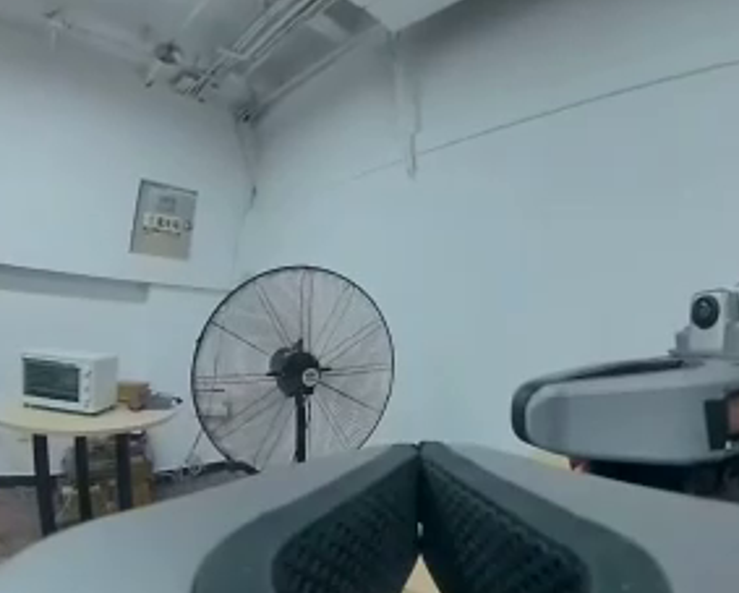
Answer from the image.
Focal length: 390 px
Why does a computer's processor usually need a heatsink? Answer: It draws heat away from the chip so it doesn't overheat and slow down or shut off.
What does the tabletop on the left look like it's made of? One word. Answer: Wood
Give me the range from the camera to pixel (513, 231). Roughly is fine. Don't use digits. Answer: one hundred sixty-seven centimetres
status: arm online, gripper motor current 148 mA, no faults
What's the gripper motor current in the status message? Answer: 148 mA
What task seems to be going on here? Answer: No clear task is visible; the gripper's jaws are closed and don't appear to be holding anything.
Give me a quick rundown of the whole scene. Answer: It's a white-walled room with exposed pipes along the ceiling and a big black fan near the corner. On the left, a small white oven sits on a round table. Grey gripper jaws fill the bottom of the view, and another grey device with a camera on it is at the right.
